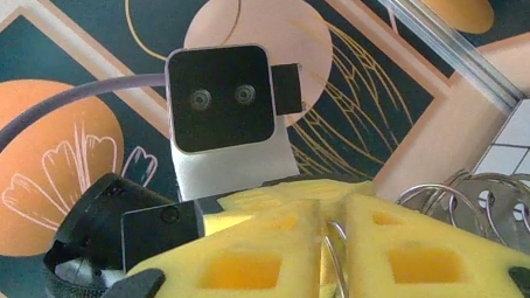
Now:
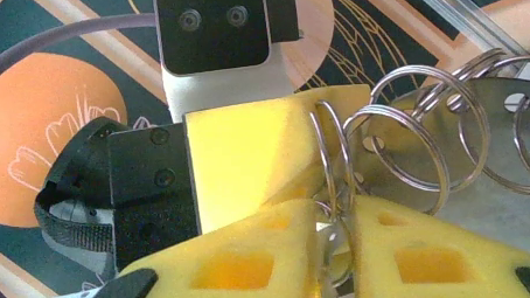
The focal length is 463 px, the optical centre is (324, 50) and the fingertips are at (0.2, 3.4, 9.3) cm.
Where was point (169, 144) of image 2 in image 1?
[180, 221]
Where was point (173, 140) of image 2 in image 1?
[183, 218]
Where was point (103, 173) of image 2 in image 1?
[110, 234]
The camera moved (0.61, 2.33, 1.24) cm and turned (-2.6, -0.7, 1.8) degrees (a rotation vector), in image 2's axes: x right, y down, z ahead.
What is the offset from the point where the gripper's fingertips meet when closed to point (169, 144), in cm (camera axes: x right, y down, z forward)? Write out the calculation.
Match in image 1: (180, 221)
Lens distortion: small
Corrected for the turn = (180, 221) rotated by (2.6, 0.7, -1.8) degrees = (193, 201)
Parallax in y = 201 - 144 = 57 px
Pixels from centre = 201 - 50 = 151 px
Depth = (focal length · move down - pixels from centre · move ahead) / parallax = (463 · 2.33 - 151 · 1.24) / 57 = (1078.79 - 187.24) / 57 = 891.55 / 57 = 15.6 cm
Right of the camera = (x - centre x) · depth / focal length = (169 - 324) · 15.6 / 463 = -5.2 cm
Down from the camera = (y - centre y) · depth / focal length = (144 - 50) · 15.6 / 463 = 3.2 cm
From the fingertips = (right, down, depth) - fingertips = (-5.2, 3.2, 15.6) - (0.2, 3.4, 9.3) = (-5.4, -0.2, 6.3) cm
Is that point where the fingertips would close? no
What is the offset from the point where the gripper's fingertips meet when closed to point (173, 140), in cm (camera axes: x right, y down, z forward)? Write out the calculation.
Match in image 1: (183, 218)
Lens distortion: small
Corrected for the turn = (183, 218) rotated by (2.6, 0.7, -1.8) degrees = (196, 198)
Parallax in y = 198 - 140 = 58 px
Pixels from centre = 198 - 50 = 148 px
Depth = (focal length · move down - pixels from centre · move ahead) / parallax = (463 · 2.33 - 148 · 1.24) / 58 = (1078.79 - 183.52) / 58 = 895.27 / 58 = 15.4 cm
Right of the camera = (x - centre x) · depth / focal length = (173 - 324) · 15.4 / 463 = -5.0 cm
Down from the camera = (y - centre y) · depth / focal length = (140 - 50) · 15.4 / 463 = 3.0 cm
From the fingertips = (right, down, depth) - fingertips = (-5.0, 3.0, 15.4) - (0.2, 3.4, 9.3) = (-5.2, -0.4, 6.1) cm
Is that point where the fingertips would close? no
